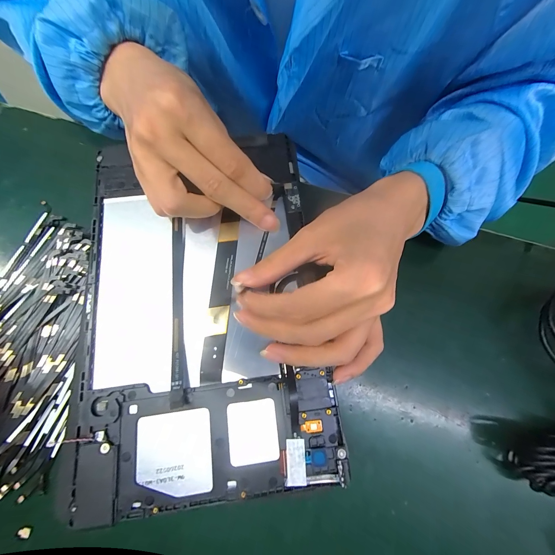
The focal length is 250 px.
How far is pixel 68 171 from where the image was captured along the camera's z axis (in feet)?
0.835

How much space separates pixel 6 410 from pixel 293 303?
235 millimetres

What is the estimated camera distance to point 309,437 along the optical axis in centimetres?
14.1

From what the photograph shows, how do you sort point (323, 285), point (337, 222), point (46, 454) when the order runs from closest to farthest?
point (323, 285), point (337, 222), point (46, 454)

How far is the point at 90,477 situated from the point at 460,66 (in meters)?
0.398

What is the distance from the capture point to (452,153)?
16.8 cm

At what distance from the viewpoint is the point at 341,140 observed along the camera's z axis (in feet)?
1.010

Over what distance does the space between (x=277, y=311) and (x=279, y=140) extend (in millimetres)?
143

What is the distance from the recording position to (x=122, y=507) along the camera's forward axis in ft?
0.427

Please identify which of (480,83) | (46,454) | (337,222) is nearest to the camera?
(337,222)

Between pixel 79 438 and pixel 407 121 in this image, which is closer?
pixel 79 438

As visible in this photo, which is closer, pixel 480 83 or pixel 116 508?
pixel 116 508

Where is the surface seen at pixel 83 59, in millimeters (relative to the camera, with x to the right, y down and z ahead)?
(-130, -147, 165)

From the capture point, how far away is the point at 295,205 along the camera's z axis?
0.599 ft

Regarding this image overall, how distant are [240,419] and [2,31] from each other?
15.45 inches

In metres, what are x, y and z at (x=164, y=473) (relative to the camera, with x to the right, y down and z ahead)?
(-0.062, 0.108, 0.136)

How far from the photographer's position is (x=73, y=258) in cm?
21.7

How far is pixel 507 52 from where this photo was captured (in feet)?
0.599

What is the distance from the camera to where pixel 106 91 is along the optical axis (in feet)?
0.575

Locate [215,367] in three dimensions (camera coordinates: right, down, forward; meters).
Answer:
(-0.038, 0.055, 0.151)

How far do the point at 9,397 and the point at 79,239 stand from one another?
0.438ft

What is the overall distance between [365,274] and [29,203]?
1.039 ft

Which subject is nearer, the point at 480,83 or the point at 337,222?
the point at 337,222
